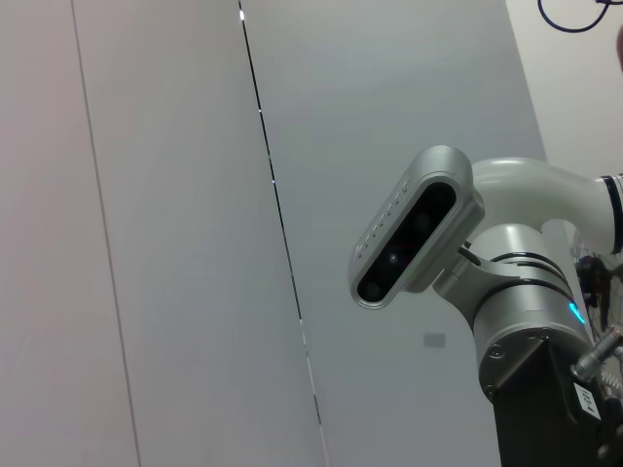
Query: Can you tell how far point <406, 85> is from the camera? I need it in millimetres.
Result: 896 millimetres.
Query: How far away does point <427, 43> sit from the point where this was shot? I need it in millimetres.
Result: 889 millimetres.
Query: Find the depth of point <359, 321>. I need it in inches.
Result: 35.6 inches.
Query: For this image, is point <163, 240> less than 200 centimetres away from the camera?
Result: Yes.
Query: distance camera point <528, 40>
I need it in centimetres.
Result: 205.1 centimetres.
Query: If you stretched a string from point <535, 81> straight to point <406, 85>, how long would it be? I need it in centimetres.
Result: 135.3 centimetres.
